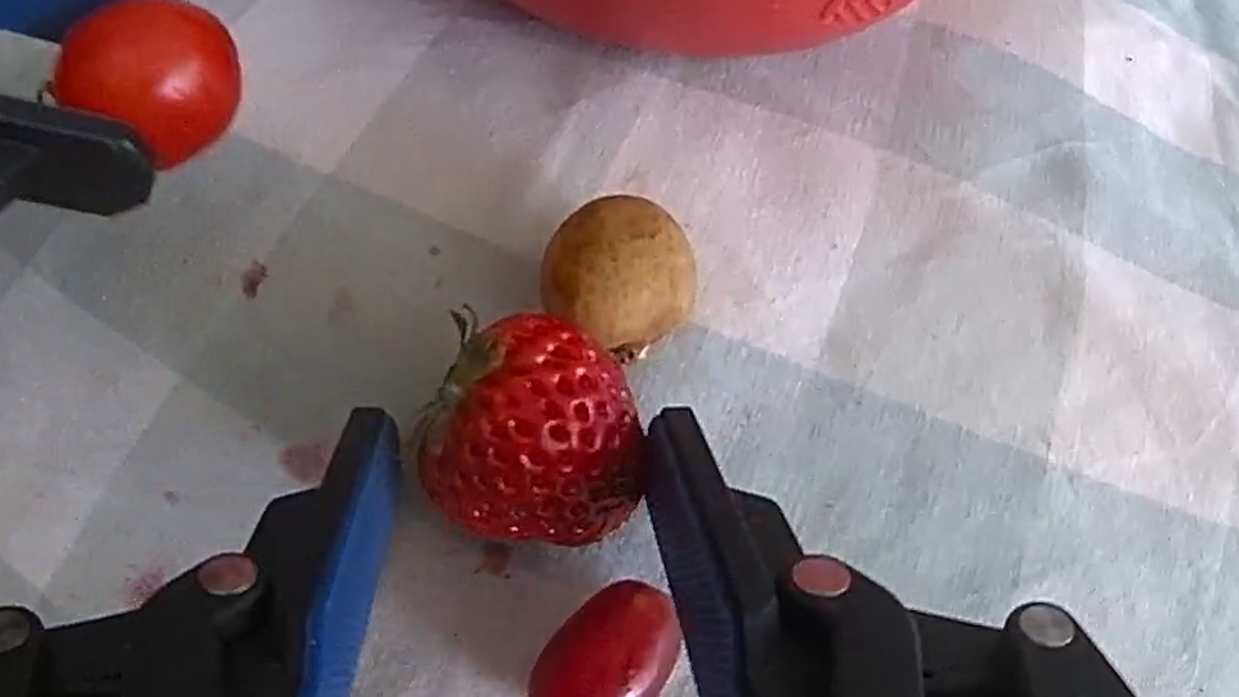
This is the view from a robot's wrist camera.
Which is nearer the left edge of the frame, the brown round fruit at <618, 272> or the tomato at <147, 77>?
Answer: The tomato
Which piece, left or right, would the tomato at <147, 77> land in if the picture were sliced top to bottom at a point between the tomato at <147, 77> and the small red oval fruit at <600, 661>?
Answer: Left
